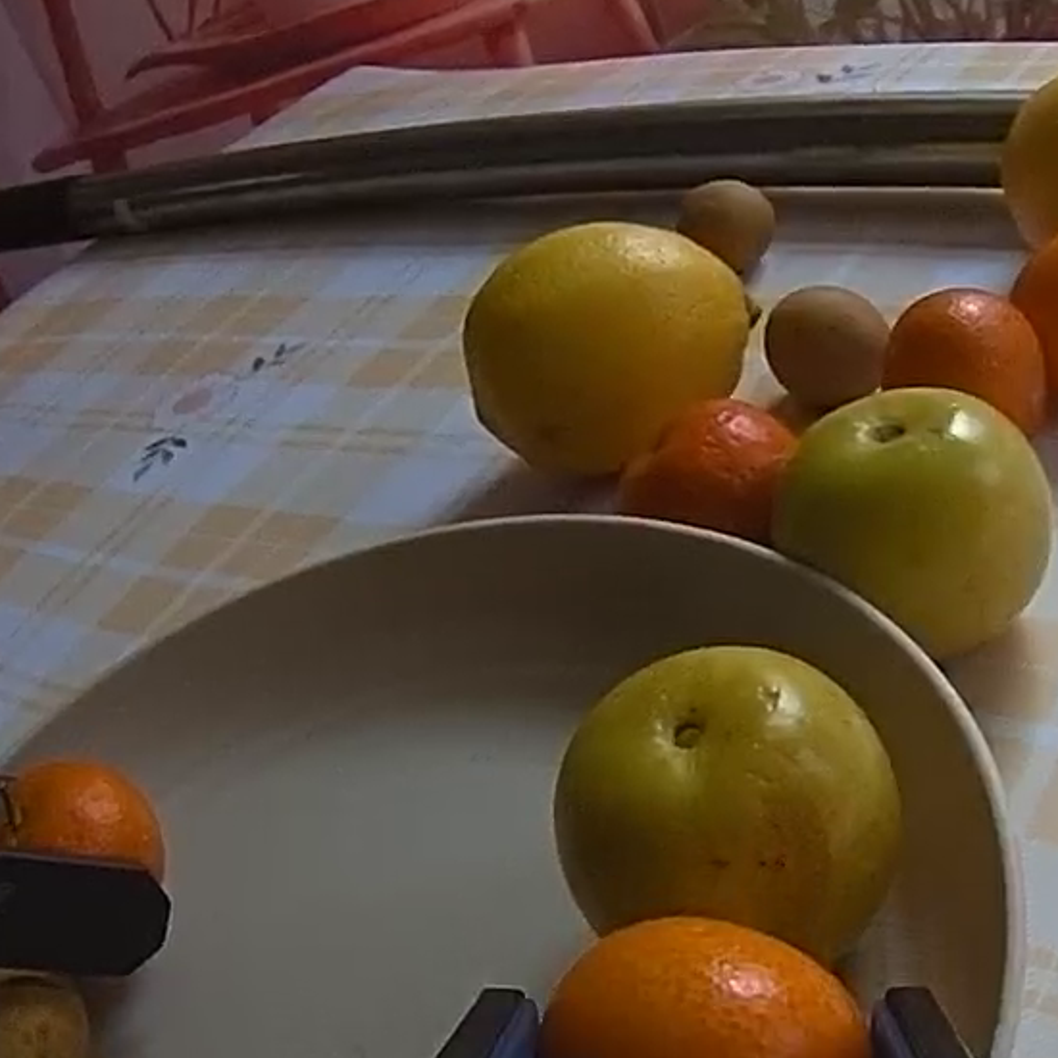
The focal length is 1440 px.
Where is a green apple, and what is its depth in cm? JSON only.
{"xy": [726, 806], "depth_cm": 17.6}
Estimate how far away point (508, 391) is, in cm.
29.6
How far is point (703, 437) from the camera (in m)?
0.261
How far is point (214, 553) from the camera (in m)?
0.345
